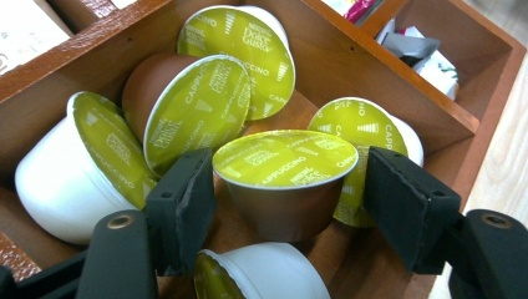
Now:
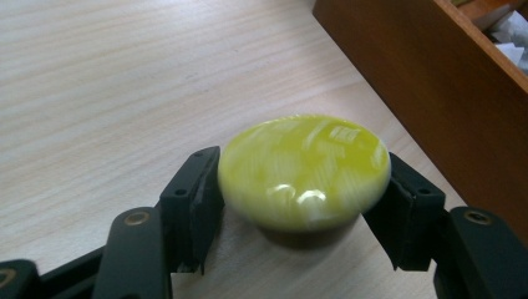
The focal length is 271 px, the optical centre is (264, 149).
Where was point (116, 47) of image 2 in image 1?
out of view
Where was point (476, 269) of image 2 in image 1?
on the gripper
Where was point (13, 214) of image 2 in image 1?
out of view
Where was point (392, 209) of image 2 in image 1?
on the gripper
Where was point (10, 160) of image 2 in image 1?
out of view
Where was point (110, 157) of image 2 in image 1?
out of view
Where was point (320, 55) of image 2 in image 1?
out of view
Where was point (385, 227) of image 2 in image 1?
on the gripper
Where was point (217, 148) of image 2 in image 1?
on the gripper
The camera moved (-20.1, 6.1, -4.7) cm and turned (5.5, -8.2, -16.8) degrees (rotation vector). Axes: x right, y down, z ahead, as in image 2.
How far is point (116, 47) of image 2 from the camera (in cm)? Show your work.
In image 1: out of view, so can't triangulate
Depth ~ 12.9 cm
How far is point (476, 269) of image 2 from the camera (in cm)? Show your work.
In image 1: it moves with the camera, so can't triangulate
Depth ~ 5.1 cm
